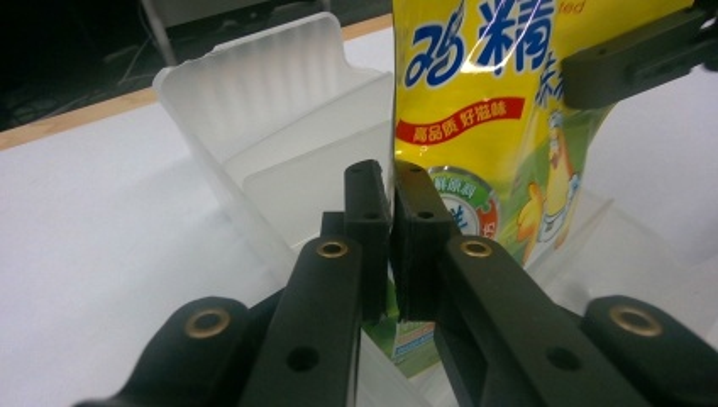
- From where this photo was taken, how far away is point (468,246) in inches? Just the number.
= 3.0
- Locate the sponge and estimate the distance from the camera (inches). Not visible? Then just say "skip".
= skip
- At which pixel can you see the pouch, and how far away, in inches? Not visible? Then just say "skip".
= (498,109), 4.0 in
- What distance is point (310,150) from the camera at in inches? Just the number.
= 10.9
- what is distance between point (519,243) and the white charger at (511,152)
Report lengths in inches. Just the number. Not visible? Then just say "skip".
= skip
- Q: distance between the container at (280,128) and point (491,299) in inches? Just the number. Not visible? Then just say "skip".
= 8.8
